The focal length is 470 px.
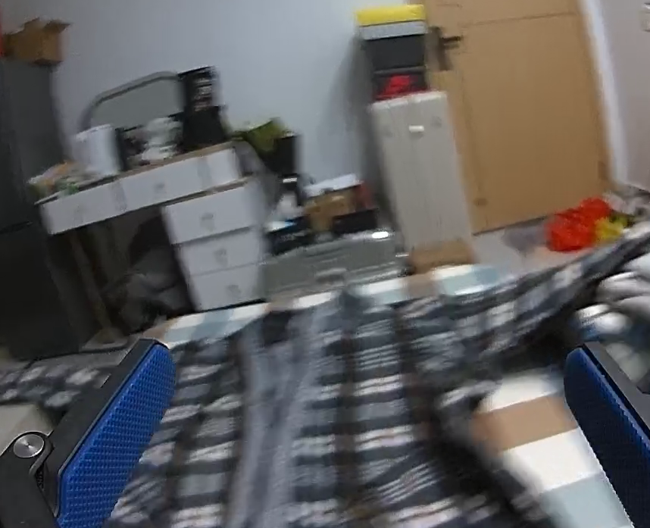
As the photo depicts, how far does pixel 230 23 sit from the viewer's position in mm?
1816

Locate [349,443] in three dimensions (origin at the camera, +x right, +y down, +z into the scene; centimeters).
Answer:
(2.0, 16.9, 41.8)

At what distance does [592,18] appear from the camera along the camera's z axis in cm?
163.8

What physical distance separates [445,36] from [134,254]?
5.515 ft

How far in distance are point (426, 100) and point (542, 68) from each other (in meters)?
0.732

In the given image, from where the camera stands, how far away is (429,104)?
1479 mm

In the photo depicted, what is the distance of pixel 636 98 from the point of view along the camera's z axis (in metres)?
1.554

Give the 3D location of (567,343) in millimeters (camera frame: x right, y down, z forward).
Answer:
(224, 80, 394)

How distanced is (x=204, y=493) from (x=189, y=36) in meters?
1.951

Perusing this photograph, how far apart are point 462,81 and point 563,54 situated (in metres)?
0.498

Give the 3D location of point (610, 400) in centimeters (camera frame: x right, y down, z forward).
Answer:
(6.1, 3.2, 8.5)

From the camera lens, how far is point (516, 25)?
1.708 meters

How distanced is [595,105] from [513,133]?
43.4 centimetres

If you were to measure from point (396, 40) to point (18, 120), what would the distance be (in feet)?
5.406

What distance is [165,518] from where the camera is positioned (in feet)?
1.186

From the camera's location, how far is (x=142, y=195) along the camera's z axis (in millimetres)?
1704

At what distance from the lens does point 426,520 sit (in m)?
0.296

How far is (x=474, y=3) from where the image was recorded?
1.698m
